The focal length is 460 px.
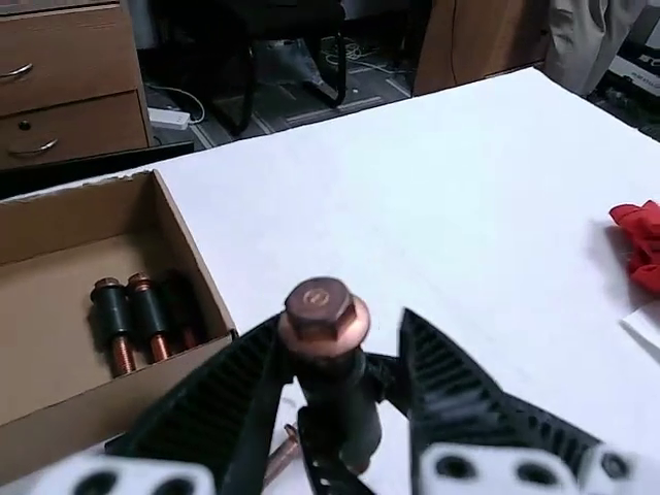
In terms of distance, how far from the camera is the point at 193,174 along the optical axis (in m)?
0.446

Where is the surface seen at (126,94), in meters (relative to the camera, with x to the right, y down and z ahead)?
(-0.513, -0.385, 1.175)

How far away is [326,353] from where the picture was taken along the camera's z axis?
12.3 cm

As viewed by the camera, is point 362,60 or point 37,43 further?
point 362,60

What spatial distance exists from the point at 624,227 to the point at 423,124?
0.256 meters

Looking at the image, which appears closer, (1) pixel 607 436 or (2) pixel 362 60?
(1) pixel 607 436

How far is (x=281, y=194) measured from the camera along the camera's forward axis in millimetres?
443

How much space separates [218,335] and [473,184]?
323mm

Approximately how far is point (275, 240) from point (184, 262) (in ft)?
0.291

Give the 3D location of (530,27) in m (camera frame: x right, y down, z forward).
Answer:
(0.740, -0.815, 1.727)

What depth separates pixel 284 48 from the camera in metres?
2.276

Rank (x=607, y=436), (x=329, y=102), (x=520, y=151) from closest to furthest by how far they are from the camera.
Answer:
(x=607, y=436) < (x=520, y=151) < (x=329, y=102)

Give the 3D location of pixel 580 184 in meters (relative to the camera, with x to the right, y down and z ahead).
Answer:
(0.270, -0.069, 0.505)

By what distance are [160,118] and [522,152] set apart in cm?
159.6

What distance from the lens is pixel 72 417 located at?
0.726 feet

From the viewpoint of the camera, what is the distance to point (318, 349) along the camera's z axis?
0.402ft

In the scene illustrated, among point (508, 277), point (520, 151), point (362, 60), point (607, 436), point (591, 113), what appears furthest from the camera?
point (362, 60)

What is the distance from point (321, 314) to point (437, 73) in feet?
6.905

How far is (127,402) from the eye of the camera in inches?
9.39

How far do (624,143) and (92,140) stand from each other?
115.9 cm

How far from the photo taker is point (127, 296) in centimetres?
31.0

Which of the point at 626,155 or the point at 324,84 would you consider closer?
the point at 626,155

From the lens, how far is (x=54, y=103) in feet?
3.612
